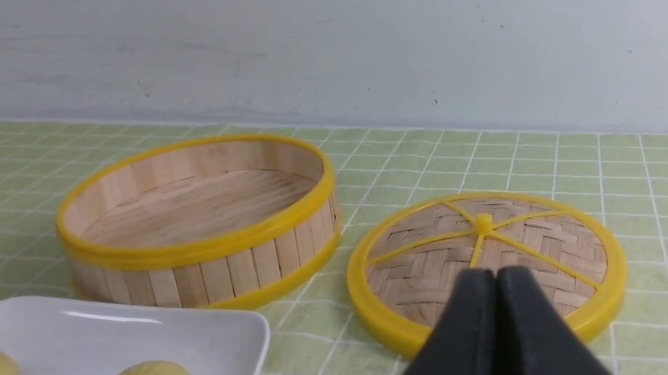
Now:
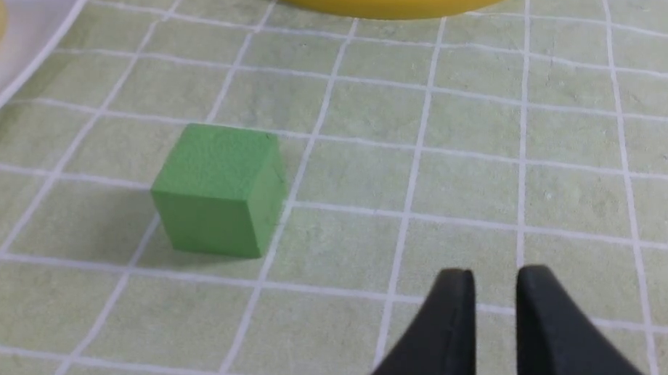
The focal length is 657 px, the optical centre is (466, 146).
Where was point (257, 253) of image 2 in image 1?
out of view
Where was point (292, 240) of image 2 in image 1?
out of view
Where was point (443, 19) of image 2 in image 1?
hidden
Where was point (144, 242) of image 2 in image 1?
out of view
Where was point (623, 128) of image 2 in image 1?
out of view
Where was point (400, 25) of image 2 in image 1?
out of view
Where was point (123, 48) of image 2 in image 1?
out of view
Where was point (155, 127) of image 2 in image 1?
out of view
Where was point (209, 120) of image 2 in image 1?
out of view
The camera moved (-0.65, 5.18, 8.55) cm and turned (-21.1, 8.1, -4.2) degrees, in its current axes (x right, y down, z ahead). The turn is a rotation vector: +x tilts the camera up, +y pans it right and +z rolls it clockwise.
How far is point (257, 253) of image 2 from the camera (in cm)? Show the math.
Same point in image 1: out of view, so can't triangulate
Depth ≈ 24.6 cm
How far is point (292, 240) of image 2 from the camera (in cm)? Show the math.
Same point in image 1: out of view, so can't triangulate
Depth ≈ 25.5 cm
